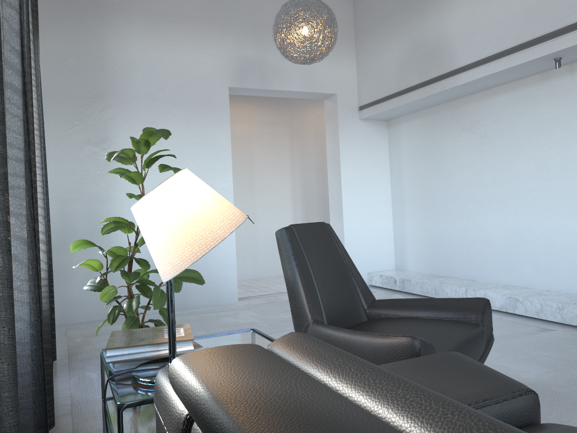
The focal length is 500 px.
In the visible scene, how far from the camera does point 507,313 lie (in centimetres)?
393

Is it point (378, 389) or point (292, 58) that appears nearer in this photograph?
point (378, 389)

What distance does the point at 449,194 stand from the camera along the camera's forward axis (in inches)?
195

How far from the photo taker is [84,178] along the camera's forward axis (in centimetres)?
445

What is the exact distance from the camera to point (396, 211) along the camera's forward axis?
5739 mm

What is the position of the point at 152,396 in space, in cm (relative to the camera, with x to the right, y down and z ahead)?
(-35, 52, 130)

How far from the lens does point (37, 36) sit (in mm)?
2893

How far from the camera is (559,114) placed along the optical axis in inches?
151

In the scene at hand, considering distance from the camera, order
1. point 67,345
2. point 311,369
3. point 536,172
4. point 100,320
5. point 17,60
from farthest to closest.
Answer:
point 100,320, point 536,172, point 67,345, point 17,60, point 311,369

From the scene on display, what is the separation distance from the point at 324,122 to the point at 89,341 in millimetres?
4706

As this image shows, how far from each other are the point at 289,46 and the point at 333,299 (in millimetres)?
2193

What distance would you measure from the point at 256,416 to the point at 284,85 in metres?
4.89

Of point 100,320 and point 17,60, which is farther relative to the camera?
point 100,320

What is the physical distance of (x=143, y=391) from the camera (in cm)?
136

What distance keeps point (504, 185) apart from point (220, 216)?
358 cm

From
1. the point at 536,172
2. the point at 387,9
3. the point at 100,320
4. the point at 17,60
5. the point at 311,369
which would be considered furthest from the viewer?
the point at 387,9

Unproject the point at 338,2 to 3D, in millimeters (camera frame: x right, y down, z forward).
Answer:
(571, -2196, 5656)

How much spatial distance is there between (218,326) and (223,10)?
3.13 metres

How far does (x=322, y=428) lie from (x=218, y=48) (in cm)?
484

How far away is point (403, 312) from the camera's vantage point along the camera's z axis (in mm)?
2335

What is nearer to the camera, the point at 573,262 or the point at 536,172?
the point at 573,262

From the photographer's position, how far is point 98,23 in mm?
4567

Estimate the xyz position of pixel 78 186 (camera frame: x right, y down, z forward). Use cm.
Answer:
(-187, -8, 443)
